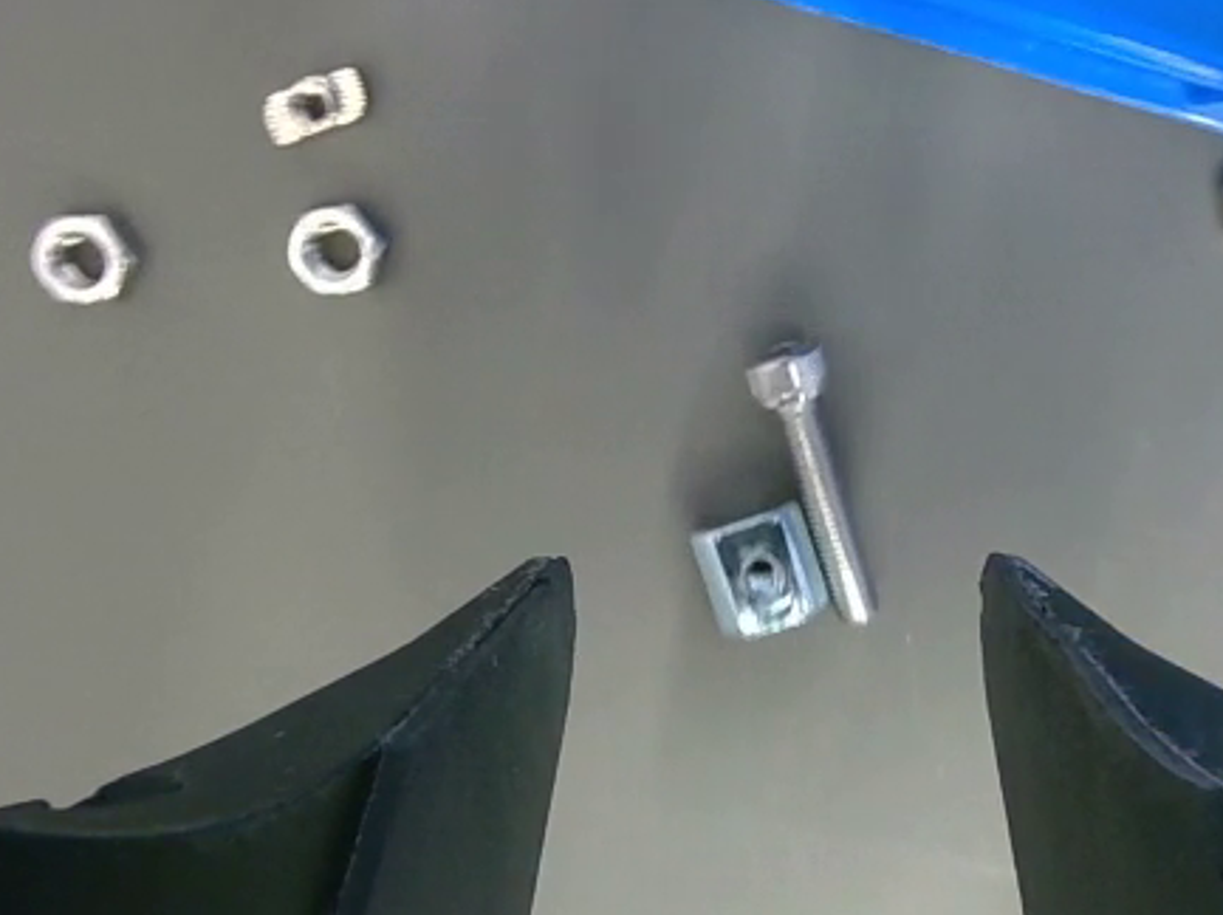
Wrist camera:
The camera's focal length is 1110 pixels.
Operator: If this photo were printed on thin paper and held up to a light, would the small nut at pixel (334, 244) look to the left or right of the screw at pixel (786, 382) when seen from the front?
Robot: left
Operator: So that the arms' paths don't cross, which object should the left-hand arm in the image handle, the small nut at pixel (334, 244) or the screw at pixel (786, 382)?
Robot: the small nut
